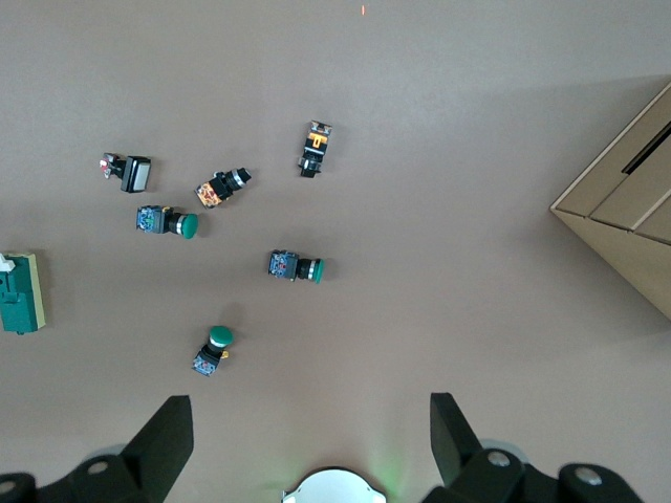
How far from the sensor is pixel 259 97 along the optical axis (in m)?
0.56

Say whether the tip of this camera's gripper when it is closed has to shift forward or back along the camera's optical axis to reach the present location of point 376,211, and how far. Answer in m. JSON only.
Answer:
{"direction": "forward", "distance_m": 0.440}

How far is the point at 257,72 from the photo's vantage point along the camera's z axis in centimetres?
55.1

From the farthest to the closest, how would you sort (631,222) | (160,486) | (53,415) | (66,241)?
(53,415) > (66,241) > (631,222) > (160,486)

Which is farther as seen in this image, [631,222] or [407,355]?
[407,355]

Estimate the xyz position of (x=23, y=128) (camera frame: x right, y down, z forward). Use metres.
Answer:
(-0.444, -0.176, 0.568)

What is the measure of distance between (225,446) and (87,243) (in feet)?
1.37

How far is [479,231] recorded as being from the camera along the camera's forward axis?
61.2 cm

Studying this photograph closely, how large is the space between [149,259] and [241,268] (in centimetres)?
14.3

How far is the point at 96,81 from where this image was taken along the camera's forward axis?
55.2 cm

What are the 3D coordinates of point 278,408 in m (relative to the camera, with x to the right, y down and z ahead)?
(-0.103, 0.267, 0.697)

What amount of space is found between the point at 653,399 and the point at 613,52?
0.57 meters

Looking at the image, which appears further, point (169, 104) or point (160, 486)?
point (169, 104)

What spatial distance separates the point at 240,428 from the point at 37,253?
0.43m

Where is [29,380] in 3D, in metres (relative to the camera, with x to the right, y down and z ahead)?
(-0.522, 0.217, 0.681)

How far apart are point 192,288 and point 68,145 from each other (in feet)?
0.88

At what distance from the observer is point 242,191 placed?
0.59 m

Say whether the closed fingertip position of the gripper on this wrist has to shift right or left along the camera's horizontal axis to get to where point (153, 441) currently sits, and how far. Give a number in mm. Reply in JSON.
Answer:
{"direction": "left", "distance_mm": 43}

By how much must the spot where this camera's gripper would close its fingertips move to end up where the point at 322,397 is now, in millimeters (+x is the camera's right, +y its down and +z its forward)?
(-16, 187, 527)

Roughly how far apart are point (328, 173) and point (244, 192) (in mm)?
126

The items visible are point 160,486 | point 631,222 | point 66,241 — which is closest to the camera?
point 160,486

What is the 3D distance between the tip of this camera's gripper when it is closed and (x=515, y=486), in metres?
0.09

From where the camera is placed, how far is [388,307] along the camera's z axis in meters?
0.65

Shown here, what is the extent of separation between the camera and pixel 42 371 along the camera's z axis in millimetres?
676

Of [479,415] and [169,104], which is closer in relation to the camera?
[169,104]

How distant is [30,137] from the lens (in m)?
0.57

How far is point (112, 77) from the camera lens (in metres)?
0.55
